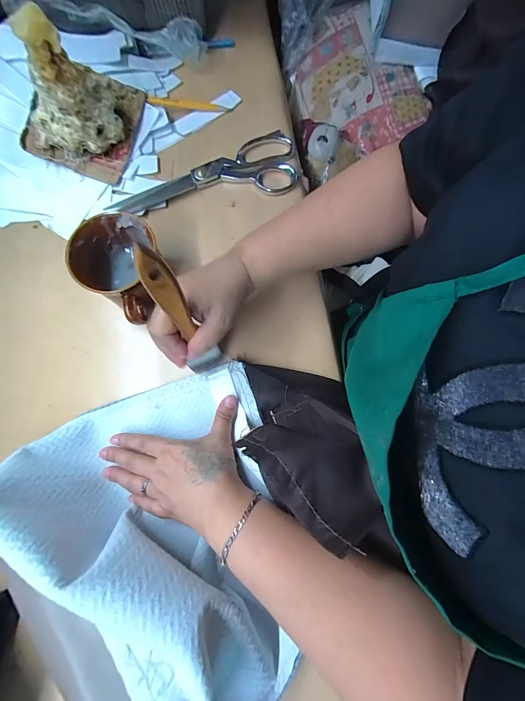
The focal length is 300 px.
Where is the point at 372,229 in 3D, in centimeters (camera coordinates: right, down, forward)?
(10.0, -10.9, 26.9)

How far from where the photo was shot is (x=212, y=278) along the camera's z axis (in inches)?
10.43

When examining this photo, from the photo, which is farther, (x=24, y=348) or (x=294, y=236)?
(x=24, y=348)

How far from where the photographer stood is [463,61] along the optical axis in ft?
1.28

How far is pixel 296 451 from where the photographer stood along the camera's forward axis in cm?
21.7

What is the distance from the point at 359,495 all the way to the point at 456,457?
0.07 m

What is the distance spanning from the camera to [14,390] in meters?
0.34

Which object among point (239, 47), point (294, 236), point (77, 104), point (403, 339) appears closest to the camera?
point (403, 339)

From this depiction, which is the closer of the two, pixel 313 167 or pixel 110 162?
pixel 110 162

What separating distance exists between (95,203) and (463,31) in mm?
480

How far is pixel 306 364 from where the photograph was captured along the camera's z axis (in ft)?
1.10

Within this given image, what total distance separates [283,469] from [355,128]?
48.4cm

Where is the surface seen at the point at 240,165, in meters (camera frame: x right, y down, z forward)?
(-0.027, -0.231, 0.385)

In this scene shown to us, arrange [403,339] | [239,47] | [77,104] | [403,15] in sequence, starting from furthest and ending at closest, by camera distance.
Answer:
[239,47]
[403,15]
[77,104]
[403,339]

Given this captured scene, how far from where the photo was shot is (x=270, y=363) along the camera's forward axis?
0.33 metres

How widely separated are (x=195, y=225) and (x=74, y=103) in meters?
0.16

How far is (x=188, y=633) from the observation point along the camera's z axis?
20.3 cm

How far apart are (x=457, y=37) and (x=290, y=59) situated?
22.6 centimetres

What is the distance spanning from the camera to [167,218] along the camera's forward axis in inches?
15.01

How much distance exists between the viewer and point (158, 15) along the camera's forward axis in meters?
0.40

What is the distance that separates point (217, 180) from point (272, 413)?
0.30m

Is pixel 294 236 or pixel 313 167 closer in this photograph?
pixel 294 236

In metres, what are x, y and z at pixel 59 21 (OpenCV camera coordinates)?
(-0.248, -0.402, 0.392)
